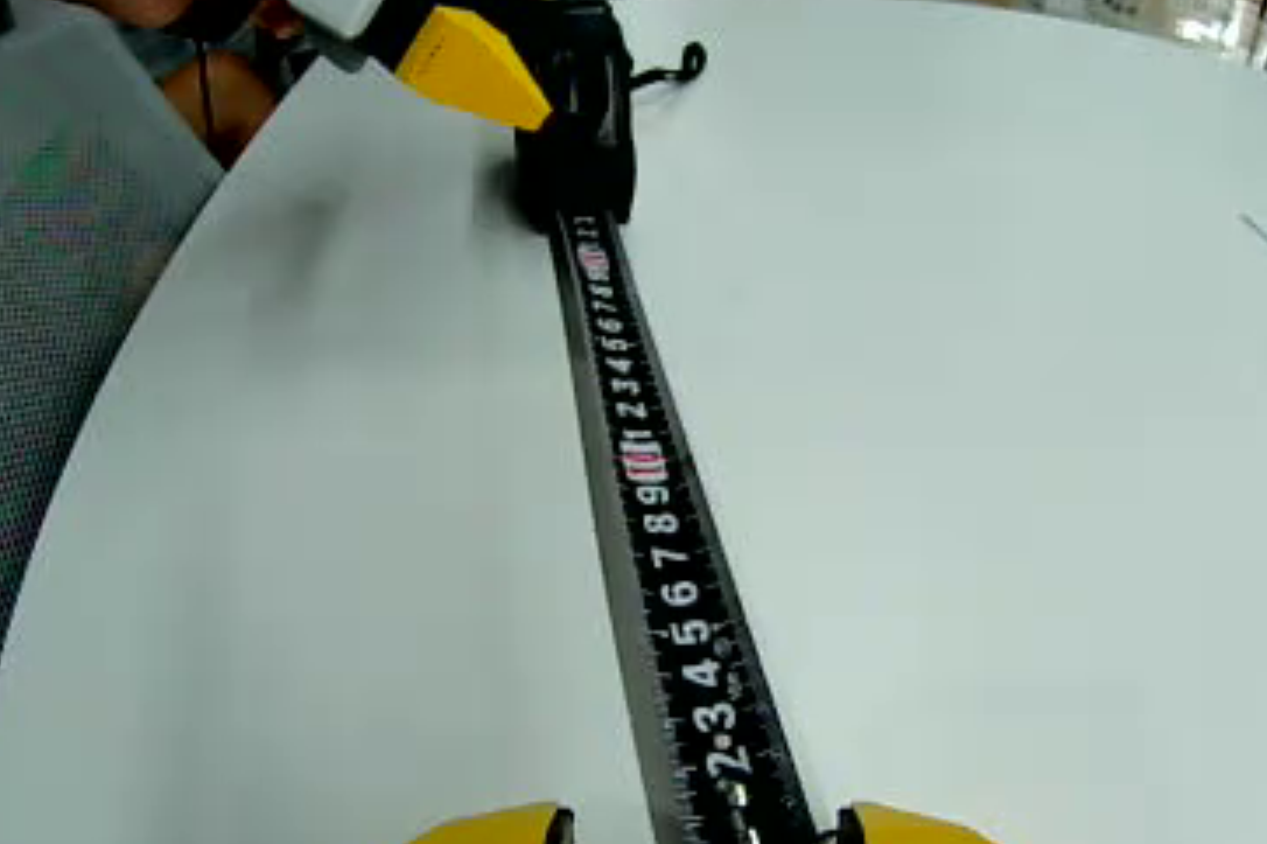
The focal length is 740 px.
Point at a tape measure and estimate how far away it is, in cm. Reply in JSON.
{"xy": [722, 775], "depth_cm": 12.4}
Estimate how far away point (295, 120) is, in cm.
38.5
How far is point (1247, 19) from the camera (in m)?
3.455
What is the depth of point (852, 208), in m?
0.291
